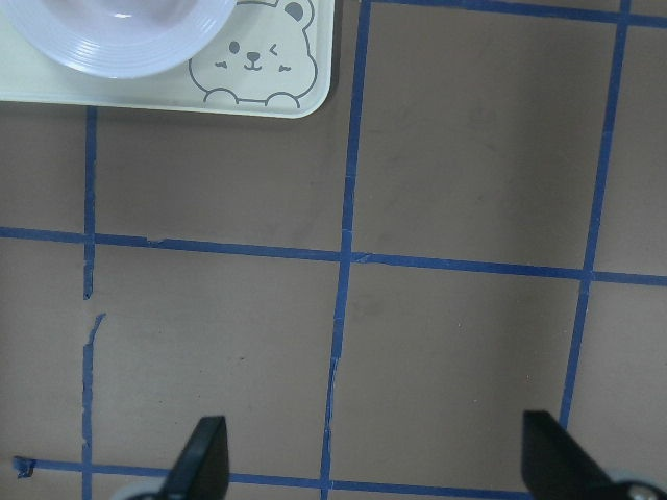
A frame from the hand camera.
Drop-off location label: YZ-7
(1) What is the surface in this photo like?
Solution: It is a flat, brownish-grey surface divided into squares by blue lines.
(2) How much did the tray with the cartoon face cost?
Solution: The photo can't tell us that.
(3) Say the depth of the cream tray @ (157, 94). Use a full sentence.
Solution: In camera coordinates, the cream tray @ (157, 94) has a depth of 44.1 cm.
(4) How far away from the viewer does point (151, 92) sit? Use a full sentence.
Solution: The z-distance from the camera to point (151, 92) is 44.0 cm.
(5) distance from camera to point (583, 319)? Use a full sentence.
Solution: From the viewpoint of this photo, point (583, 319) is 48.0 cm away.
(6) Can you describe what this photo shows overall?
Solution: The photo looks down on a flat brownish-grey surface marked with a grid of blue lines. At the top left is part of a pale tray with a cartoon bear drawn on it, with a round white dish on top. Two dark gripper fingers poke in at the bottom edge.
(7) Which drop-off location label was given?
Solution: YZ-7
